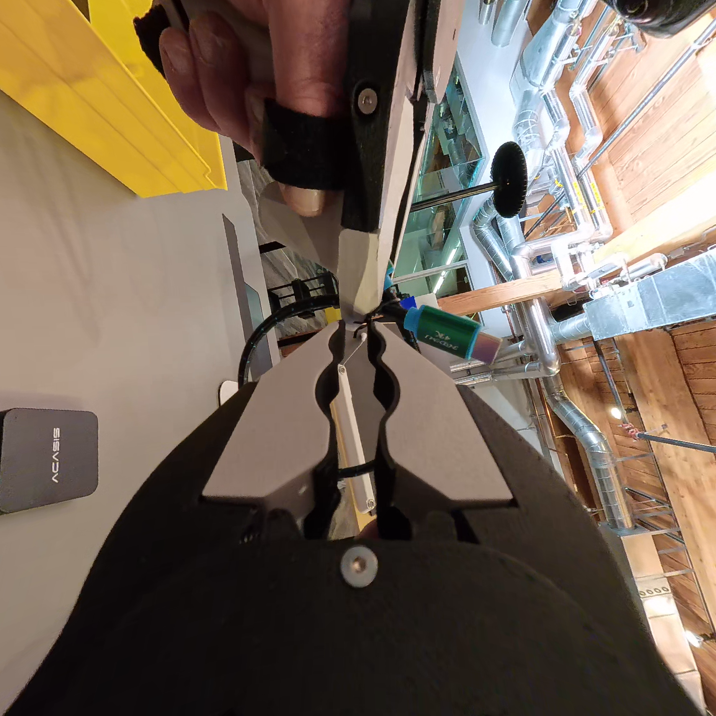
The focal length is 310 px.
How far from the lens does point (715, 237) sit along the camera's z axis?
2.053m

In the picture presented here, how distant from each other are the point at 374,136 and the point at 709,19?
3.124m

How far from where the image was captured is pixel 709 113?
2060 millimetres

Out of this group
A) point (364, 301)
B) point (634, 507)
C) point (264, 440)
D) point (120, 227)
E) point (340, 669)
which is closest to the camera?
point (340, 669)

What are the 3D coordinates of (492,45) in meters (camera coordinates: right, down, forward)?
(1.378, -3.196, 3.106)

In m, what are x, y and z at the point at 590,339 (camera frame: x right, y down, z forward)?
(2.693, -0.229, 3.571)

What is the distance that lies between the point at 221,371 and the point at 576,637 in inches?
19.20

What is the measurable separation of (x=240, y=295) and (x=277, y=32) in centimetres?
56.7

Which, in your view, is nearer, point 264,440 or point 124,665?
point 124,665

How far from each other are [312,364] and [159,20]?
149 mm

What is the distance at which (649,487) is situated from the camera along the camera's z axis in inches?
134.50

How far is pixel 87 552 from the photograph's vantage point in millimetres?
225

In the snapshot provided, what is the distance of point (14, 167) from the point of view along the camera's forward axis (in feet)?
0.770

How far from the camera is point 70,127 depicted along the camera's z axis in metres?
0.272

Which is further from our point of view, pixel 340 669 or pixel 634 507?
pixel 634 507

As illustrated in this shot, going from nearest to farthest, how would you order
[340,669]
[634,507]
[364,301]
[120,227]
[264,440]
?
[340,669] → [264,440] → [364,301] → [120,227] → [634,507]

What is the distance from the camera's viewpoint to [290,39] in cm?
8.7

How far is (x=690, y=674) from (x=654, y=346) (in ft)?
9.123

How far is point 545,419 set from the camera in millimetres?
4244

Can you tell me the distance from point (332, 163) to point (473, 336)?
0.084 m

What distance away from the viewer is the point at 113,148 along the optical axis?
0.978 ft

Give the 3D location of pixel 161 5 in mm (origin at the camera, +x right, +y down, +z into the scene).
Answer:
(-76, -137, 118)
